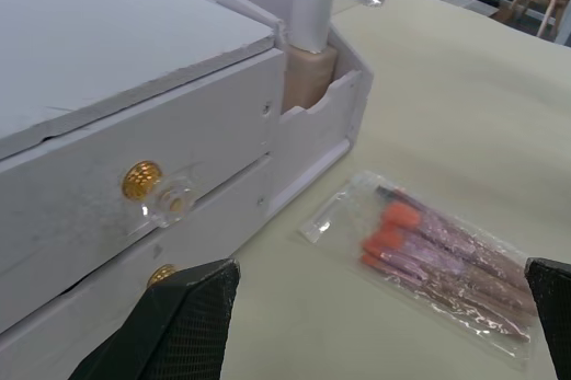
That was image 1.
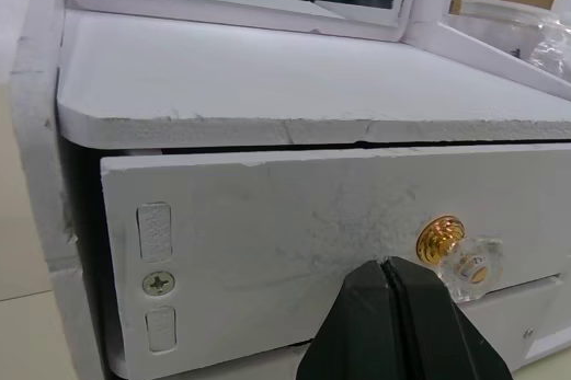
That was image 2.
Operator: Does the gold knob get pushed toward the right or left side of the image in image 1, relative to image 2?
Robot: left
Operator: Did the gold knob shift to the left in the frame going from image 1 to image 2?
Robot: no
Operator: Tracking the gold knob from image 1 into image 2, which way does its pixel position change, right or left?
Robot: right
